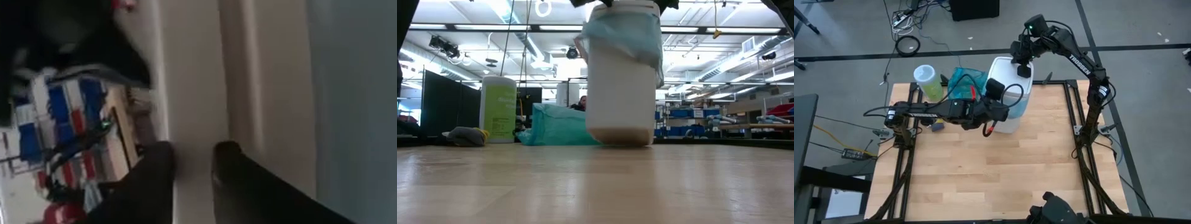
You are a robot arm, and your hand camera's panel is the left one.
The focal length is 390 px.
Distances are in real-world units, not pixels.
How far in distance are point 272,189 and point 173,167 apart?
3.0 centimetres

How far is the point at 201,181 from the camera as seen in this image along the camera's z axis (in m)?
0.110

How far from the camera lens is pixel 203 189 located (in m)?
0.110

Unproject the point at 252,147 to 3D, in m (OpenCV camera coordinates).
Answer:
(0.015, 0.010, 0.113)

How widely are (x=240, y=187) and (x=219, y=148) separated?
0.022 meters

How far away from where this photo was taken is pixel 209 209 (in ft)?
0.364

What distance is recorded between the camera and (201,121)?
0.357 ft

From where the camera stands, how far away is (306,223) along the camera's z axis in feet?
0.215

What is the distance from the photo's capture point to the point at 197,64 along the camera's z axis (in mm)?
108

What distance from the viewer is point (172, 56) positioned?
10.6 centimetres

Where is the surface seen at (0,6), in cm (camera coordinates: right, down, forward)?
(-11.7, -6.2, 21.4)

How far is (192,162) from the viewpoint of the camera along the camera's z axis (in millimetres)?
109

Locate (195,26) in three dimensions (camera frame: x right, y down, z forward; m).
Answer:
(-0.001, -0.024, 0.107)

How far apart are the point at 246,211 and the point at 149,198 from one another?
20mm

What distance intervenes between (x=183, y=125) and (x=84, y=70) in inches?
6.48

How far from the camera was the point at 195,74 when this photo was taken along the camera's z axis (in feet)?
0.353
